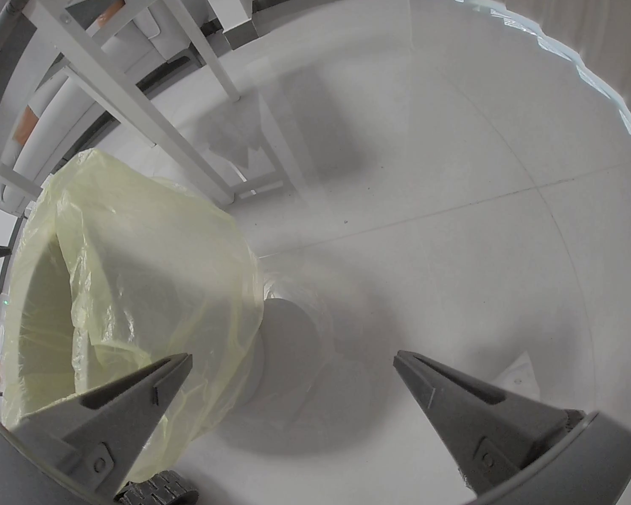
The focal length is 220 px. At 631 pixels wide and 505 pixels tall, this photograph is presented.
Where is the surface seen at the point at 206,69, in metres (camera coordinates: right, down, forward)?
(-0.455, -0.806, 0.712)

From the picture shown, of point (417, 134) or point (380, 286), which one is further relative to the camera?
point (417, 134)

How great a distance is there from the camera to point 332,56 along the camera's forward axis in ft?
1.625

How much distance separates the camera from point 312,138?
0.391 m

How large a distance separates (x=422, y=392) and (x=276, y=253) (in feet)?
0.909

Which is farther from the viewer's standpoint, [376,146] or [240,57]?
[240,57]

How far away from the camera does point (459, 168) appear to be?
0.990ft

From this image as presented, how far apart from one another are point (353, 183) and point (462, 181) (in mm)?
170

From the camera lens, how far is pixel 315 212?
1.098 ft

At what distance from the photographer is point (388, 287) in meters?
0.274

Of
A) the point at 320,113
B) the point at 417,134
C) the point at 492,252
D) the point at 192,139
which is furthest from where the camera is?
the point at 192,139

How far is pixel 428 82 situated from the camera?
380mm

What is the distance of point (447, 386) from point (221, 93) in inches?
32.37

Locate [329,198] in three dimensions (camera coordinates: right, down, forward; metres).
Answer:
(0.023, -0.083, 0.337)

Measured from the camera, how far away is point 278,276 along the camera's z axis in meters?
0.314

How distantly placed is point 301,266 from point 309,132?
269 millimetres

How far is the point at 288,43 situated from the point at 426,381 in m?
0.972

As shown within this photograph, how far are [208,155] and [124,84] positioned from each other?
31.5cm

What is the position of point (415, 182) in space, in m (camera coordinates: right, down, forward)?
(0.152, -0.103, 0.312)

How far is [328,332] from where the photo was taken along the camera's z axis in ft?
0.894

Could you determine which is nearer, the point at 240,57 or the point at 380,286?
the point at 380,286

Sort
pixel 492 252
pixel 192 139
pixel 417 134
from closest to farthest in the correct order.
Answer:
pixel 492 252
pixel 417 134
pixel 192 139

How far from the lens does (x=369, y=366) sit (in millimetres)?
248
